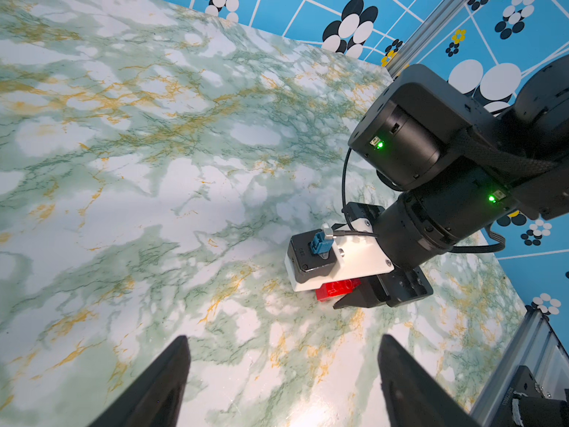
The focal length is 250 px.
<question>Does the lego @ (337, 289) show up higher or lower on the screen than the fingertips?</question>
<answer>The lego @ (337, 289) is higher in the photo.</answer>
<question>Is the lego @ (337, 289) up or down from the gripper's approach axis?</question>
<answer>Move down.</answer>
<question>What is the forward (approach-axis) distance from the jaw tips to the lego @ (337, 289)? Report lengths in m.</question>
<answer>That'd be 0.124m.</answer>
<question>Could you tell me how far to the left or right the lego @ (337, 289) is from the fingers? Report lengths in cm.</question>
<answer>5.9cm right, roughly.</answer>
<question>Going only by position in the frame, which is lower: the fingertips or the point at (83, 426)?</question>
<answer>The point at (83, 426) is lower in the frame.</answer>
